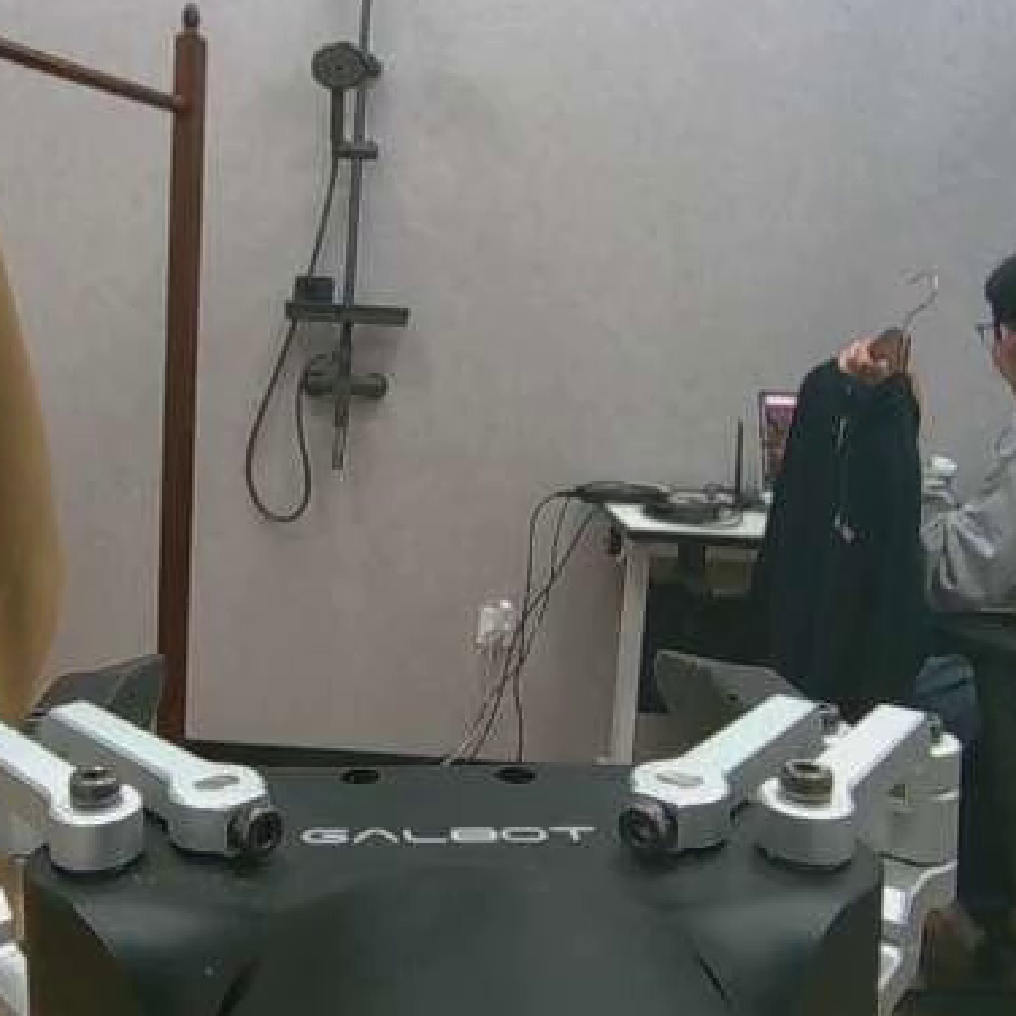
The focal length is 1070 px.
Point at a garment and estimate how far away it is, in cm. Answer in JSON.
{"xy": [841, 539], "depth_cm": 153.6}
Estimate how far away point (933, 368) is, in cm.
243.8
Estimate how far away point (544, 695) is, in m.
2.56
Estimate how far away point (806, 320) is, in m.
2.47
